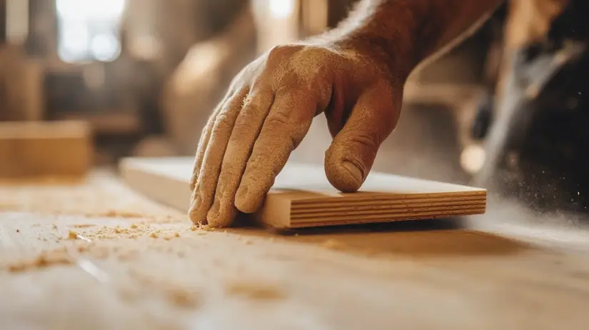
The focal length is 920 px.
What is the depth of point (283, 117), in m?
0.563
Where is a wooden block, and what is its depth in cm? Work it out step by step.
Location: (316, 194)
Edges: (122, 174), (485, 208)
Size in the image = √((485 − 122)² + (208 − 174)²) = 365 px
True size ≈ 23.0 cm
Depth = focal length × true size / size in the image = 920 × 23.0 / 365 = 58.0 cm
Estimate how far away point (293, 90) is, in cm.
57.0
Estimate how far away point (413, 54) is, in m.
0.669
